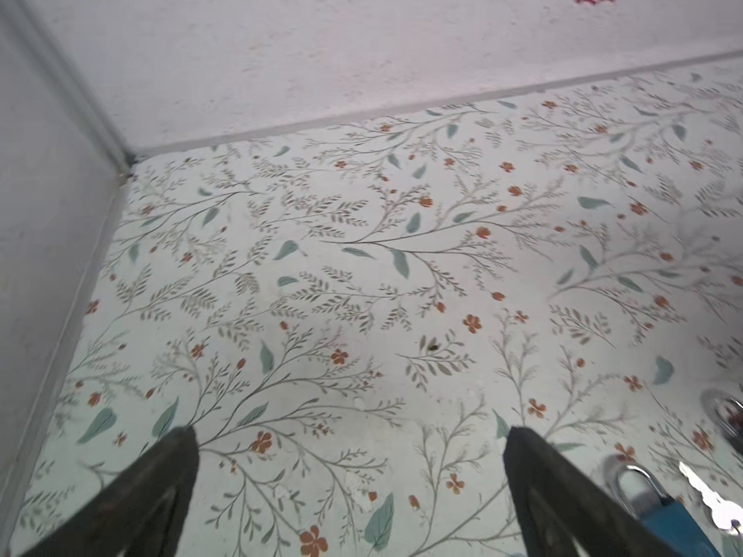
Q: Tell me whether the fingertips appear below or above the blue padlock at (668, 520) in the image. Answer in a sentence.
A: The fingertips appear above the blue padlock at (668, 520) in the image.
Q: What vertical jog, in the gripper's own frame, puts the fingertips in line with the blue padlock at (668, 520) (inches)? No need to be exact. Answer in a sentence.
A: Offset is 6 inches down.
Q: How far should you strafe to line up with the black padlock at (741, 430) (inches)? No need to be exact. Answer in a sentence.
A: It's 11 inches to the right.
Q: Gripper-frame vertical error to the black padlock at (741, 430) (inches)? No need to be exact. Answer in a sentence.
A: Move 5 inches down.
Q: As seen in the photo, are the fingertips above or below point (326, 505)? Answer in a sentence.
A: In the photo, the fingertips are above point (326, 505).
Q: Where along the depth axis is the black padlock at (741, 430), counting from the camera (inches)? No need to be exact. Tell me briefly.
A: Roughly 10 inches.
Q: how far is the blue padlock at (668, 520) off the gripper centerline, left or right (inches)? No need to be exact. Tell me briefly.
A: Maybe 8 inches to the right.
